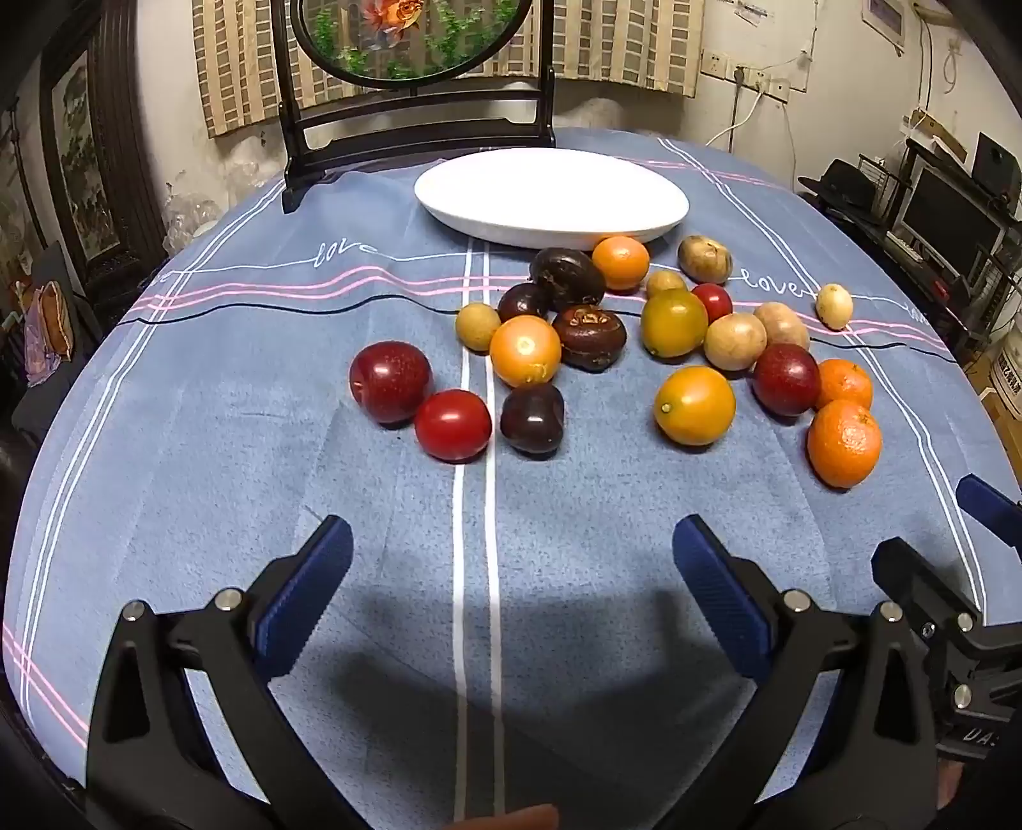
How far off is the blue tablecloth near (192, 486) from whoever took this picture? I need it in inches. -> 6.1 in
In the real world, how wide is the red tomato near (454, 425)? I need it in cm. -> 3.3 cm
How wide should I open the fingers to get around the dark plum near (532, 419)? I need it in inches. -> 1.1 in
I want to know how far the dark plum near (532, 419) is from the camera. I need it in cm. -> 16.3 cm
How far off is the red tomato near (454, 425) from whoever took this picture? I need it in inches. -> 6.3 in
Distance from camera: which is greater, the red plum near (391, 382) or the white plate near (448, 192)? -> the white plate
